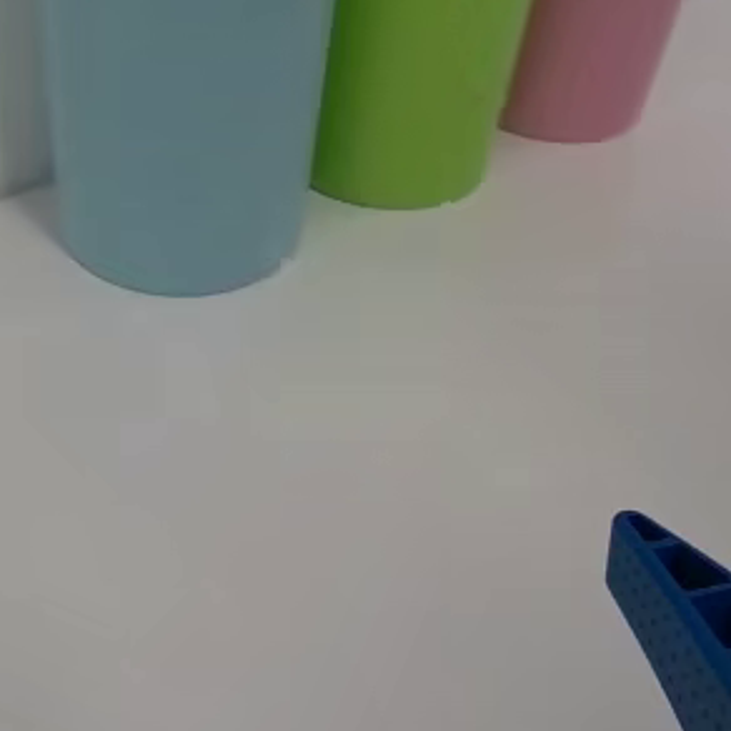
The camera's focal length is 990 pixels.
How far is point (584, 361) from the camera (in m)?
0.525
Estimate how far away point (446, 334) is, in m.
0.540
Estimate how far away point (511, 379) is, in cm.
51.2
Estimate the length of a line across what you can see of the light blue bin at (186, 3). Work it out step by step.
Actual size ~ 14.4 cm
Edge pixels: (43, 51), (324, 51)
Size in pixels = 324 - 43 = 281 px
